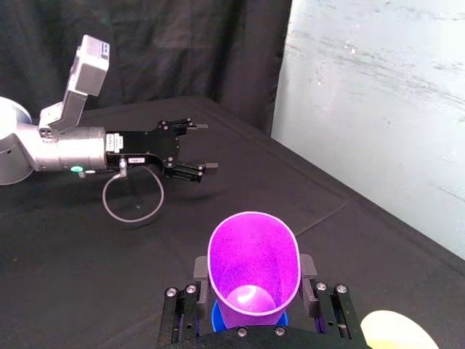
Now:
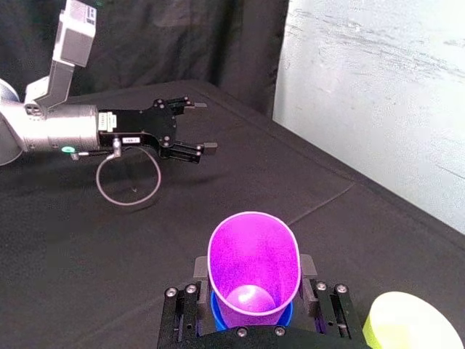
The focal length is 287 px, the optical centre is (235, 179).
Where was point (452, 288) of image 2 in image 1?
[440, 305]
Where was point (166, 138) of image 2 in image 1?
[170, 159]
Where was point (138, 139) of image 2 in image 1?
[143, 160]
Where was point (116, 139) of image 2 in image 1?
[122, 160]
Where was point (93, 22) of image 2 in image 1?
[106, 57]
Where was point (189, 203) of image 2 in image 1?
[190, 219]
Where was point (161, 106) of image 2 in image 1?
[165, 127]
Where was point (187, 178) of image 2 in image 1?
[188, 195]
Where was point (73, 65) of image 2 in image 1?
[86, 95]
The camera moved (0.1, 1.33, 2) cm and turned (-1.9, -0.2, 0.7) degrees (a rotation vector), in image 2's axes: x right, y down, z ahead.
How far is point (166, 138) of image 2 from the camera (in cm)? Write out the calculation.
Match in image 1: (170, 159)
Lens distortion: small
With the camera's turn undone = (170, 159) rotated by (1.9, 0.2, -0.7) degrees = (171, 150)
Shift in y = 150 − 138 = 12 px
Pixels from centre = 150 − 179 = -29 px
Depth = (focal length × move down − pixels from centre × move ahead) / shift = (287 × 1.33 − (-29) × 2) / 12 = (381.71 − (-58)) / 12 = 439.71 / 12 = 36.6 cm
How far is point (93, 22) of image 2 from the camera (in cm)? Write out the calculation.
Match in image 1: (106, 57)
Lens distortion: small
With the camera's turn undone = (106, 57) rotated by (1.9, 0.2, -0.7) degrees = (104, 47)
Shift in y = 47 − 22 = 25 px
Pixels from centre = 47 − 179 = -132 px
Depth = (focal length × move down − pixels from centre × move ahead) / shift = (287 × 1.33 − (-132) × 2) / 25 = (381.71 − (-264)) / 25 = 645.71 / 25 = 25.8 cm
